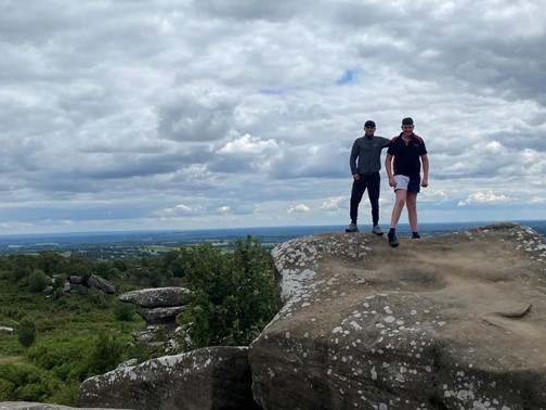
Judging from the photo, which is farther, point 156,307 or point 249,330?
point 156,307

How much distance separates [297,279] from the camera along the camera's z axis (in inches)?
595

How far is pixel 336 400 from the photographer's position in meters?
12.1

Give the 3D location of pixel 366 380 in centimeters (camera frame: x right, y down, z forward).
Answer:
(165, 307, 1165)

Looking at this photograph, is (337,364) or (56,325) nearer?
(337,364)

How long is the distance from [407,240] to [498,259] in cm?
264

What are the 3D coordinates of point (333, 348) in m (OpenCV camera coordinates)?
(1.09, 2.61, 12.06)

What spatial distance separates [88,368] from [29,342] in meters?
26.4

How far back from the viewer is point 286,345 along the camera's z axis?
496 inches

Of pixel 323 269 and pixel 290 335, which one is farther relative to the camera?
pixel 323 269

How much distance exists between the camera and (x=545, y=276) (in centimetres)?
1404

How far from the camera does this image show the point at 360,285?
14247 mm

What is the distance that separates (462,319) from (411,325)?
94 cm

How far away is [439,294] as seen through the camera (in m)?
13.5

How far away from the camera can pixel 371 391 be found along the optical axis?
1160cm

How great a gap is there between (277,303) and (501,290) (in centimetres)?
488

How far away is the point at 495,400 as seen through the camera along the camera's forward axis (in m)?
10.4

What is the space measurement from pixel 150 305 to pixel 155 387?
2788 cm

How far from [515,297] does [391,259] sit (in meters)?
3.44

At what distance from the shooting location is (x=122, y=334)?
58700 millimetres

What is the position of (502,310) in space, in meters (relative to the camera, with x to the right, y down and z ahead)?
(4.30, 1.98, 12.41)

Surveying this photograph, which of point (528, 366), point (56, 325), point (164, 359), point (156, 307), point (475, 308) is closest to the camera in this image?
point (528, 366)

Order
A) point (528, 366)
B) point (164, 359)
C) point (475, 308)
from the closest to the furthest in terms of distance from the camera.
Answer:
1. point (528, 366)
2. point (475, 308)
3. point (164, 359)
